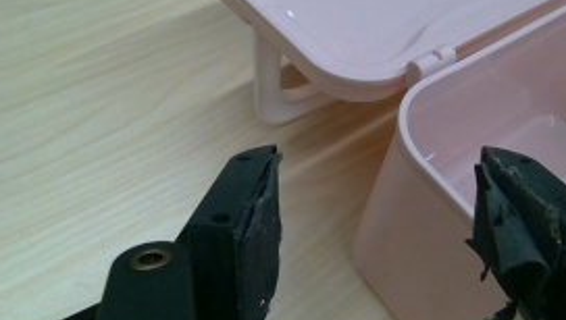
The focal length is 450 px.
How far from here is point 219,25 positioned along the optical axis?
1.160ft

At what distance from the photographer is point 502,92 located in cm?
23.4

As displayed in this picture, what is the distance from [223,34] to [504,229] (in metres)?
0.301

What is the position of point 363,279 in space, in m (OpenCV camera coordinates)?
(0.046, 0.068, 0.251)

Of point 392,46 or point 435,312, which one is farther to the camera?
point 392,46

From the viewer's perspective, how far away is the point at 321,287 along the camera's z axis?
0.815 ft

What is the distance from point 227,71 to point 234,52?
19 mm

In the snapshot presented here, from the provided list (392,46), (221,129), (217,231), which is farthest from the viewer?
(221,129)

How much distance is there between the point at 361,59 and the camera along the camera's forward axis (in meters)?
0.212

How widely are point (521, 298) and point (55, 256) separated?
24.1 cm

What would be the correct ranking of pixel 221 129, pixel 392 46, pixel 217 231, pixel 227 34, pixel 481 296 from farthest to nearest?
pixel 227 34, pixel 221 129, pixel 392 46, pixel 481 296, pixel 217 231

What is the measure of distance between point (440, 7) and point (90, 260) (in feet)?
0.766

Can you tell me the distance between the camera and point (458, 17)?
22.1 cm

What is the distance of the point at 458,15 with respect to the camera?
0.731 ft

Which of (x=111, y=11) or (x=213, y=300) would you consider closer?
(x=213, y=300)

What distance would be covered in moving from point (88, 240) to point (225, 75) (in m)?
0.140

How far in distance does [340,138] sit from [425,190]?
15.4 centimetres

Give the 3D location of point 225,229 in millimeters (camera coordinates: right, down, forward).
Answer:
(-9, 11, 73)

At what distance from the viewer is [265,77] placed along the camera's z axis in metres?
0.256

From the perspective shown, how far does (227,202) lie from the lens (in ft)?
0.265

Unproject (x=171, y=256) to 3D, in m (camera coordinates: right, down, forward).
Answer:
(-0.017, 0.015, 0.072)

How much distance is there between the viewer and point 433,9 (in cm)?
23.9

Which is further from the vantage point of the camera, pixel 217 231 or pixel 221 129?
pixel 221 129
